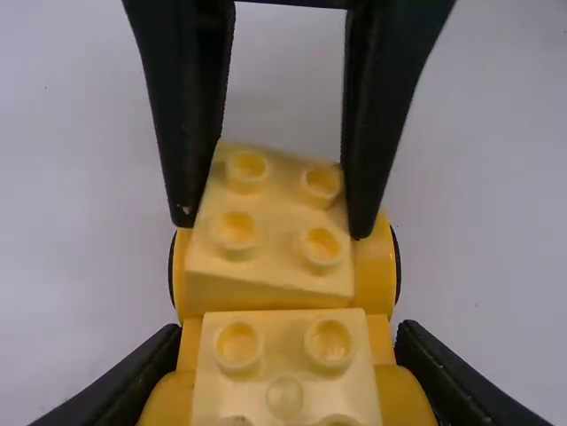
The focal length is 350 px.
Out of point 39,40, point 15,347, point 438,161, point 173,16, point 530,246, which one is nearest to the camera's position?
point 173,16

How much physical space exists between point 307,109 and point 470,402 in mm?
144

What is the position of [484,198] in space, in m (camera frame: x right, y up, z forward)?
(0.078, 0.007, 0.138)

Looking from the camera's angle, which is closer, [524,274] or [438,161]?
[524,274]

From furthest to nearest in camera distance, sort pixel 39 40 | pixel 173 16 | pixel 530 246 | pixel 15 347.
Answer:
pixel 39 40, pixel 530 246, pixel 15 347, pixel 173 16

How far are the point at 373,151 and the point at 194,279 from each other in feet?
0.14

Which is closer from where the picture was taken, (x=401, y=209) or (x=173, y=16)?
(x=173, y=16)

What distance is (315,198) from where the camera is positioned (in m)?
0.08

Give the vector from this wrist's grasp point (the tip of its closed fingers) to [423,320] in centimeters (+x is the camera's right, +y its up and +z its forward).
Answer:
(4.1, 0.1, 1.4)

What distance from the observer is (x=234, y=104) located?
0.17 meters

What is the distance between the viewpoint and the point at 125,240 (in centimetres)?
12.6

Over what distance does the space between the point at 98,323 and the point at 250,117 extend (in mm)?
109

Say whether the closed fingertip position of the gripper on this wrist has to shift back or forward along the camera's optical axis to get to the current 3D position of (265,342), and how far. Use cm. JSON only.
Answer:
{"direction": "back", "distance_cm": 2.8}

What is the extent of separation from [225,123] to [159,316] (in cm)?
9.5

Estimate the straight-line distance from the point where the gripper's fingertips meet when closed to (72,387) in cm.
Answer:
6.4

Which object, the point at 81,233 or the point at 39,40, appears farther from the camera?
the point at 39,40

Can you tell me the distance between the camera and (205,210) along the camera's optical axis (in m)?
0.07

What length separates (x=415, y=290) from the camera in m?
0.12

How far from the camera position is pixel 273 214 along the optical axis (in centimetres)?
7.5

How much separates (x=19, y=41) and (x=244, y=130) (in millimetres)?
167

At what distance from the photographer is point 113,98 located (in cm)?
17.7

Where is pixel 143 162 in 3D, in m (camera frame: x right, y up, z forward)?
(-0.064, 0.023, 0.150)

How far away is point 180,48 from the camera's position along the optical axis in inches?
2.44

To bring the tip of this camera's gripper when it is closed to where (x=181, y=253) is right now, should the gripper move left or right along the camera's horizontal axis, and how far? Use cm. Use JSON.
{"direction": "left", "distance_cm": 2.8}

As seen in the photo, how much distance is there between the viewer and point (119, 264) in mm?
120

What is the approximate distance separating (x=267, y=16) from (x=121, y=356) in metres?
0.22

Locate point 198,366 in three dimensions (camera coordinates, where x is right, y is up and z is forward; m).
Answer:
(-0.017, -0.028, 0.063)
